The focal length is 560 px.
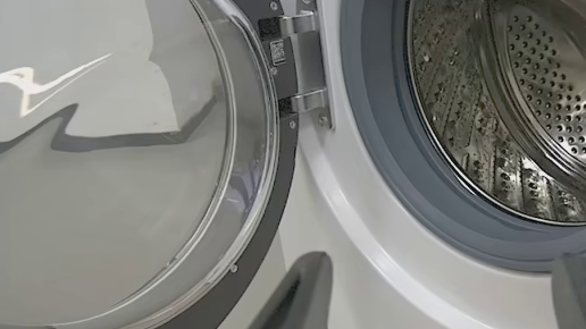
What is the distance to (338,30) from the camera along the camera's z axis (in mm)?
520

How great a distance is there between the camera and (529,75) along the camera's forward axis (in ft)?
2.28

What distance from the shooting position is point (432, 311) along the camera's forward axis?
20.85 inches

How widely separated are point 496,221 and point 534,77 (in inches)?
11.56

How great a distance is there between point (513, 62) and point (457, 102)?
13.7 centimetres

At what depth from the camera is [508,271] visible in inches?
18.24

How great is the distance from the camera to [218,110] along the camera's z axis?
20.06 inches

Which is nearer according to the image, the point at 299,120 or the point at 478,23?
the point at 299,120

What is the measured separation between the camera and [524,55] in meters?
0.69

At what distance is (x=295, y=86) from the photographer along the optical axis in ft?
1.80

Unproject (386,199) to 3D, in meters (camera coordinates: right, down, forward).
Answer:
(0.091, 0.035, 0.555)

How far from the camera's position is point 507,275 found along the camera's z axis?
465 millimetres

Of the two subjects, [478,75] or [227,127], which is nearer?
[227,127]

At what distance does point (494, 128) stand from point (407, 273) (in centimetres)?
24.5

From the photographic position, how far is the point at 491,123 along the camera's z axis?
0.68 meters

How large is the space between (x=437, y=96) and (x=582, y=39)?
228 millimetres

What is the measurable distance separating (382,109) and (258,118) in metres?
0.12

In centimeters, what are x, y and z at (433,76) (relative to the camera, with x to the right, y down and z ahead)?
(14.9, -9.6, 59.2)

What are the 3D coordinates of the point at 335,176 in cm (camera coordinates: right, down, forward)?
(4.4, 1.3, 60.1)

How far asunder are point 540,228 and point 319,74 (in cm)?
25.7
